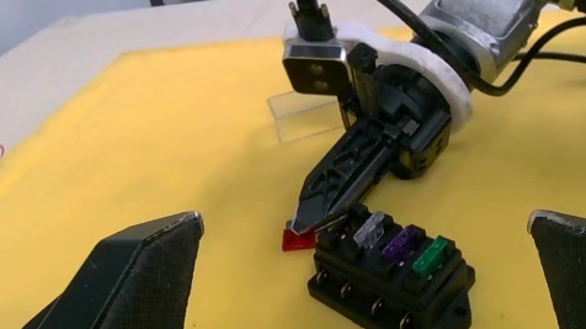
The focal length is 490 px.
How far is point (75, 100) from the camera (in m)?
0.477
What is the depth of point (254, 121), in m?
0.366
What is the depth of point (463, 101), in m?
0.242
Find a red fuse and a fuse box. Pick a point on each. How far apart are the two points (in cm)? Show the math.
Red fuse: pixel (298, 239), depth ≈ 24.9 cm
Fuse box: pixel (390, 276), depth ≈ 19.2 cm
Offset in the image plane ≈ 4.0 cm
Depth offset = 24.9 - 19.2 = 5.7 cm
Distance = √(offset in the image plane² + depth offset²) = √(4.0² + 5.7²) = 7.0 cm
